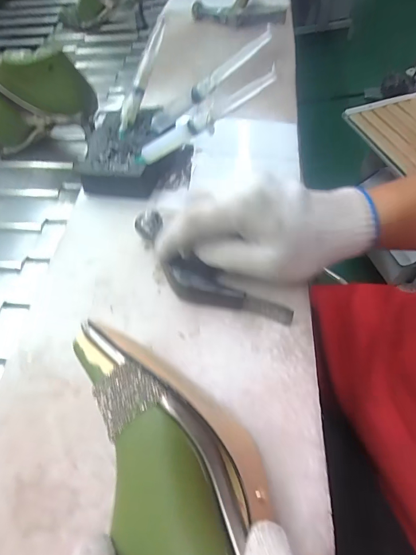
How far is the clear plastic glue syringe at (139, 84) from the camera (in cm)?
41.7
